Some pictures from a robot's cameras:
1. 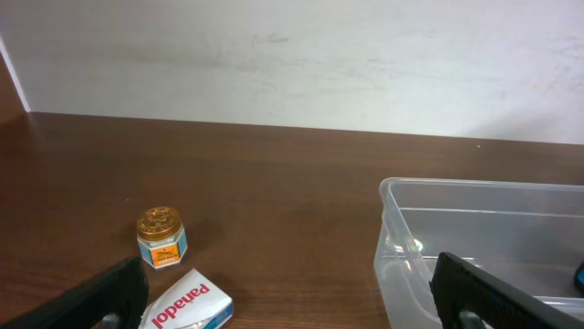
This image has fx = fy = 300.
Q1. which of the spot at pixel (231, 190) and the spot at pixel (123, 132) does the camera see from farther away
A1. the spot at pixel (123, 132)

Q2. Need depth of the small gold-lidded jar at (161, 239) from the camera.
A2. 27.2 cm

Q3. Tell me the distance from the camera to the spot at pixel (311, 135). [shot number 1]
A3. 59.7 cm

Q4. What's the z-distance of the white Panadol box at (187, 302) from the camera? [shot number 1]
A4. 22.8 cm

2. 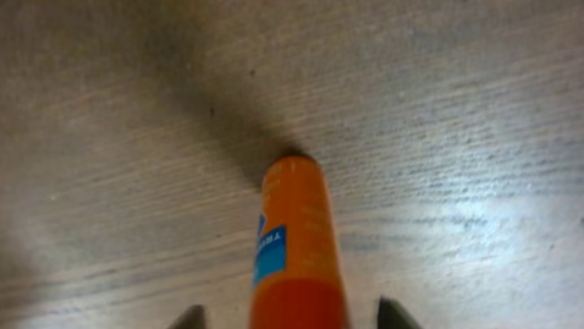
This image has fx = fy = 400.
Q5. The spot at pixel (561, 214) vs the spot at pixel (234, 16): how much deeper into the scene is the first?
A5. 4.3 cm

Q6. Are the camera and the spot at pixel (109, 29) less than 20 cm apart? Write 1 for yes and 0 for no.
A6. 1

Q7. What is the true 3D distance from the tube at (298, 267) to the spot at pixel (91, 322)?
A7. 16.2 cm

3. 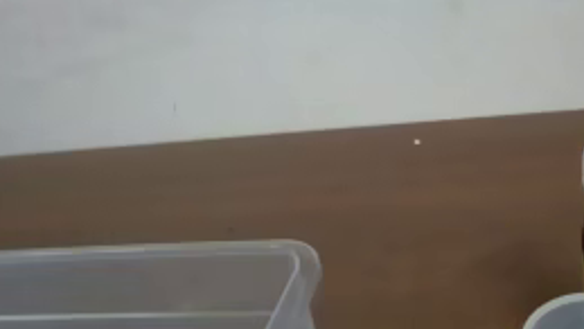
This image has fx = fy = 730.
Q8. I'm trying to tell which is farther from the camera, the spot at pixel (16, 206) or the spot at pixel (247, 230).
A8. the spot at pixel (16, 206)

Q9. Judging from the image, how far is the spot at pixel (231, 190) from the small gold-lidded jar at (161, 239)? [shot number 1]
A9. 15.3 cm

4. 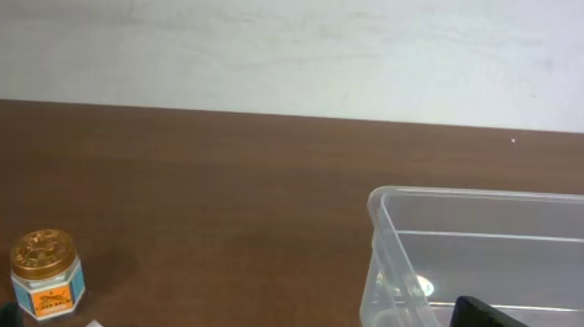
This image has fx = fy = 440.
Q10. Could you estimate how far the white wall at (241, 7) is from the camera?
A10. 56.2 cm

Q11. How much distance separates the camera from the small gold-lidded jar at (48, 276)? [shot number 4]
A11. 25.5 cm

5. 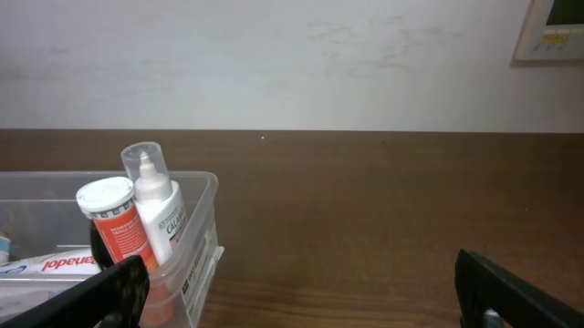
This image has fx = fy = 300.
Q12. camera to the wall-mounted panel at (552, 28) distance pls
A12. 50.2 cm

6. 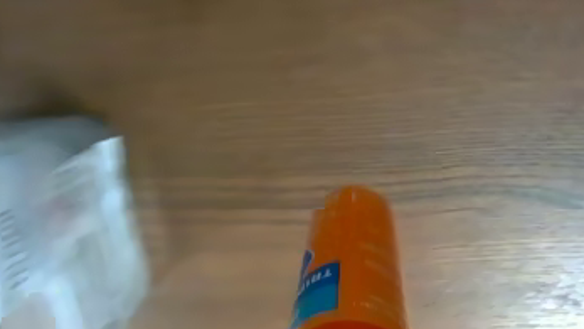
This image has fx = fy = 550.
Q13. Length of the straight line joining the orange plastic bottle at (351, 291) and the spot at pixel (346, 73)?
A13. 18.2 cm

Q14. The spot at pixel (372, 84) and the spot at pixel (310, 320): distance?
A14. 18.9 cm

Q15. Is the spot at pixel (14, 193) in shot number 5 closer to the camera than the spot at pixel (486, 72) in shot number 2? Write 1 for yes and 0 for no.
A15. 0

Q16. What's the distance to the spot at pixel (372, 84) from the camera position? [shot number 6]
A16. 27.8 cm

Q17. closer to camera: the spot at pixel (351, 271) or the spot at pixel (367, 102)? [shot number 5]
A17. the spot at pixel (351, 271)

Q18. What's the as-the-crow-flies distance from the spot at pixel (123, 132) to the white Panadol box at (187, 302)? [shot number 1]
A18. 43.7 cm

